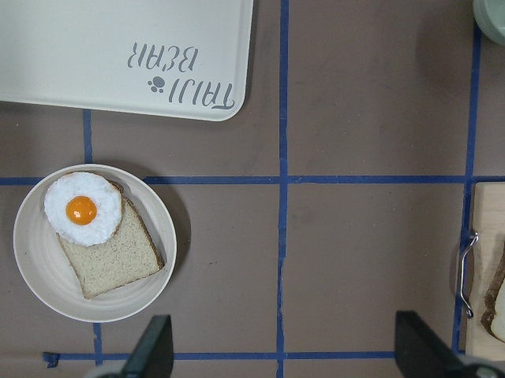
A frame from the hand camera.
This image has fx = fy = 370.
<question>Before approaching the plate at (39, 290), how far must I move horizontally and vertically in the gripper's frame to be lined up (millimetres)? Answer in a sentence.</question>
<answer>The alignment correction needed for the plate at (39, 290) in the tool frame is 279 mm left and 101 mm down.</answer>
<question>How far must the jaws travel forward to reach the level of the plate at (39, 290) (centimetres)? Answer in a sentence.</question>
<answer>Only counting the approach direction, the plate at (39, 290) is forward of the fingertip plane by 28.3 cm.</answer>
